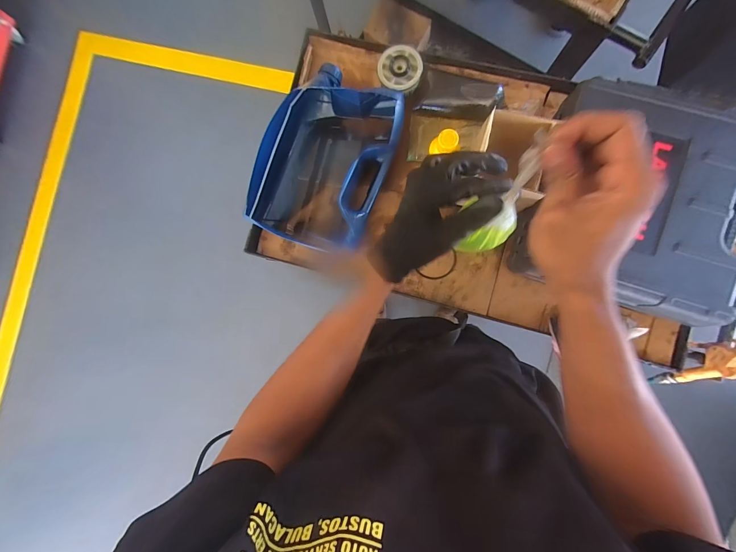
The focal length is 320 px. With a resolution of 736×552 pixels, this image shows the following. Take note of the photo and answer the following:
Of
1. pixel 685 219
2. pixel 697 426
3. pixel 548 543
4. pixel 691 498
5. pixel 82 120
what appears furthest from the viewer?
pixel 82 120

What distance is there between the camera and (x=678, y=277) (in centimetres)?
45.3

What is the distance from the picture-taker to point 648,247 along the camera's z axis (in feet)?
1.510

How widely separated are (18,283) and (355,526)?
2.185 meters

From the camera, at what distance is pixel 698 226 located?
0.456 m

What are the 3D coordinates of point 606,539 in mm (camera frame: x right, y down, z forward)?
(151, 167, 201)

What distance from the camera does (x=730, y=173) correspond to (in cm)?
45.0

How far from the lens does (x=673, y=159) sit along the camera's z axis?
18.17 inches

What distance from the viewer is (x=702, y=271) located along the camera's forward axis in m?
0.452

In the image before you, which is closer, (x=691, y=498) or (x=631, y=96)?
(x=691, y=498)

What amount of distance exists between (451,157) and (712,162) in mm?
410

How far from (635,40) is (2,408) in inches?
105.84

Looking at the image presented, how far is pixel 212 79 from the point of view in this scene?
7.468 feet

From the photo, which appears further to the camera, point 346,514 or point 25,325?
point 25,325

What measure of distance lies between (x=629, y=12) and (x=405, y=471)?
2.208m

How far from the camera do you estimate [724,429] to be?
1483 mm

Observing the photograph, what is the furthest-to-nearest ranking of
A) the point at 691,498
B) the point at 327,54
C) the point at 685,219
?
the point at 327,54 → the point at 685,219 → the point at 691,498

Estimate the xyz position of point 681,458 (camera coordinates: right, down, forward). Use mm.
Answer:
(273, 159, 276)

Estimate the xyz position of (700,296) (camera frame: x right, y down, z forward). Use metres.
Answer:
(0.475, 0.029, 0.453)

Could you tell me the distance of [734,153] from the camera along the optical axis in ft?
1.466

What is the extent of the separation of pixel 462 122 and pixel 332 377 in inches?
20.81

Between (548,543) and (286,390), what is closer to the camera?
(548,543)

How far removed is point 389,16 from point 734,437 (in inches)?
95.80
